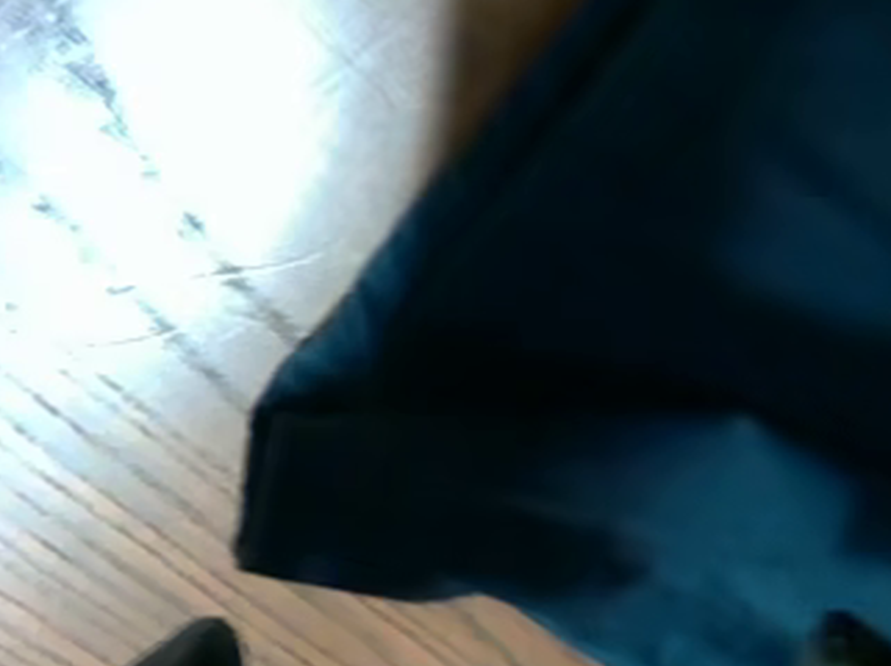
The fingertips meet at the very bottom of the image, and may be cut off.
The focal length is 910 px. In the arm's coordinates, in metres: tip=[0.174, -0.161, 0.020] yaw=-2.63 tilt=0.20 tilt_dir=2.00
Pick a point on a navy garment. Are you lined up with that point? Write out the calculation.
Navy garment: at (878, 317)
Spot straight below the gripper: (520, 502)
Error right in the picture ≈ 0.042 m
Error up in the picture ≈ 0.024 m
Picture right, in the arm's axes = (cos(yaw), sin(yaw)) = (cos(-2.63), sin(-2.63)) = (-0.872, -0.490)
Picture up, in the arm's axes = (-sin(yaw), cos(yaw)) = (0.490, -0.872)
Move = error right × picture right + error up × picture up = 0.042 × (-0.872, -0.490) + 0.024 × (0.490, -0.872) = (-0.025, -0.042) m
Target = tip + move = (0.174, -0.161) + (-0.025, -0.042) = (0.149, -0.203) m
Length of the move = √((-0.025)² + (-0.042)²) = 0.049 m
Lined up (within 0.02 m)? 0.049 ≥ 0.02, so no
